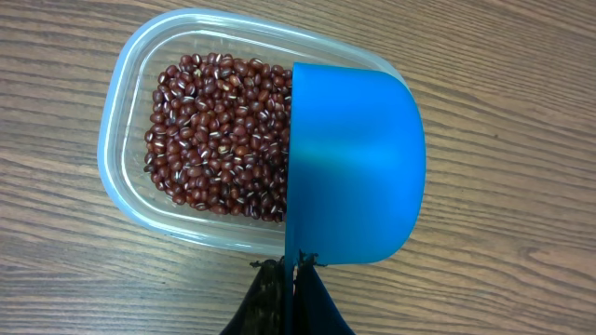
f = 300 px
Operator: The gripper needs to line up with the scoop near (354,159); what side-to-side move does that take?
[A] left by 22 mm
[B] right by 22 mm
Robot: [B] right by 22 mm
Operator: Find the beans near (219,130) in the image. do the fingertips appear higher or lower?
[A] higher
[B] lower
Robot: [B] lower
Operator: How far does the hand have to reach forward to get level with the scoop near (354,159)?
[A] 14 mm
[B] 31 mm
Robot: [B] 31 mm
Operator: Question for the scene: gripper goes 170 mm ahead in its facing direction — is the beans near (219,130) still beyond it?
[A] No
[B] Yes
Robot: [A] No
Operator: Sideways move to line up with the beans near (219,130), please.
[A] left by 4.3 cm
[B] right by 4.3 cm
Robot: [A] left by 4.3 cm
